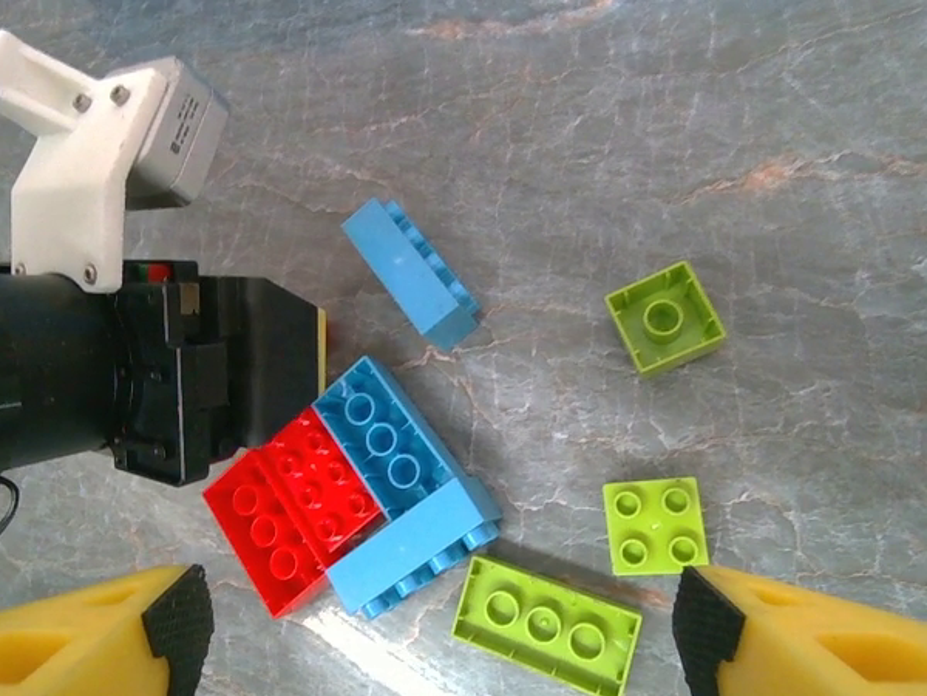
Distance and direction, both horizontal and vertical, from the gripper's aim to the green brick located at (578, 638)? [cm] Number only. Use signs: + is right and down.
=> +5.0, +11.1
How far is the blue brick located at (455, 522) from me, looking through this camera? [cm] Number only.
=> 21.7
How far away from the viewer does the green brick located at (578, 638) sit? [cm] Number only.
=> 21.8
What is the current distance between the fingertips and the light-blue lego located at (421, 282)? [cm] Number only.
=> 16.2
Need the left-right offset of the blue brick located at (455, 522) wrt the fingertips. [cm] Number only. Use signs: + is right.
=> +0.5
